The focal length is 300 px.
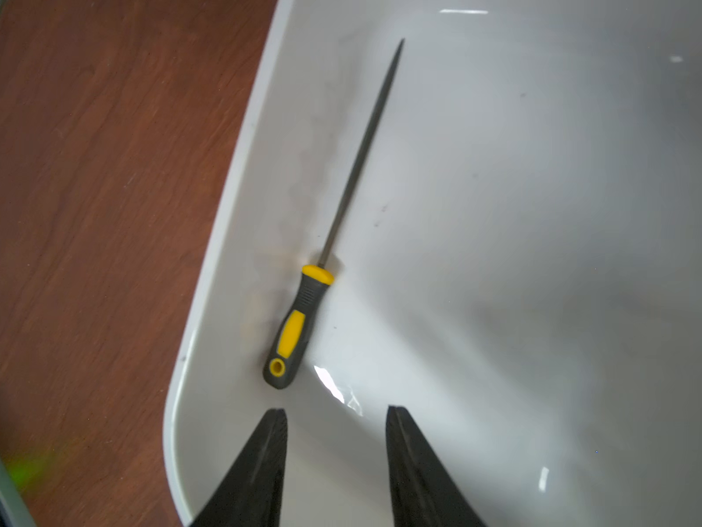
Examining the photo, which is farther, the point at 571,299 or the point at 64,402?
the point at 64,402

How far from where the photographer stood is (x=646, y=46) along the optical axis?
122mm

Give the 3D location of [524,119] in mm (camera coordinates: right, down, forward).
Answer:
(76, -59, 132)

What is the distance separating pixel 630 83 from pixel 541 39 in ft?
0.128

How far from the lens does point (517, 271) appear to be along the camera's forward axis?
0.437 feet

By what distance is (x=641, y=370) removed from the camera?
0.405 feet

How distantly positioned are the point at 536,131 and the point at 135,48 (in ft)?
0.798

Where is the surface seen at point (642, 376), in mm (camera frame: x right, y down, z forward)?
(118, 42, 123)

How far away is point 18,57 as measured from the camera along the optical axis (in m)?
0.212

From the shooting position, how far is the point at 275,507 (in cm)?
7.2

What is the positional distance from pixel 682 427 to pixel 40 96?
0.408 metres

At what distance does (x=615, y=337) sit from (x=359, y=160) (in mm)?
133

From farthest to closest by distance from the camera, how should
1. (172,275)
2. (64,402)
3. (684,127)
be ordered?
(64,402)
(172,275)
(684,127)

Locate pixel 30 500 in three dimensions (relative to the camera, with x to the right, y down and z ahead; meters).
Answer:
(-0.235, 0.162, 0.210)

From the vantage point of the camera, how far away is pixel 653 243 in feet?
0.397

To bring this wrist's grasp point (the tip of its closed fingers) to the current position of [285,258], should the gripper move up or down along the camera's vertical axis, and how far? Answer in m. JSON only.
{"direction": "up", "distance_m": 0.053}

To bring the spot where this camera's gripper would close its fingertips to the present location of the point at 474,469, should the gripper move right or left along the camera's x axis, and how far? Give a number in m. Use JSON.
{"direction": "right", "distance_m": 0.058}

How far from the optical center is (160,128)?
18.4cm

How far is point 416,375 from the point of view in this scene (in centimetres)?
14.5

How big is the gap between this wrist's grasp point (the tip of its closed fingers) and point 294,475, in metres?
0.070

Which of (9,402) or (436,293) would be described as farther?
(9,402)

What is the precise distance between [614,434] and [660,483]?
0.024 m

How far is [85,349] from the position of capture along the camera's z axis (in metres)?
0.199

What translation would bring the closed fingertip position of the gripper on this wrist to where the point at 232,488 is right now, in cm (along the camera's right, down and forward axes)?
(-2.4, -0.4, -3.2)

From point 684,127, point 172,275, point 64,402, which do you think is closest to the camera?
point 684,127

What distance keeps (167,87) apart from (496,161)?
0.198m
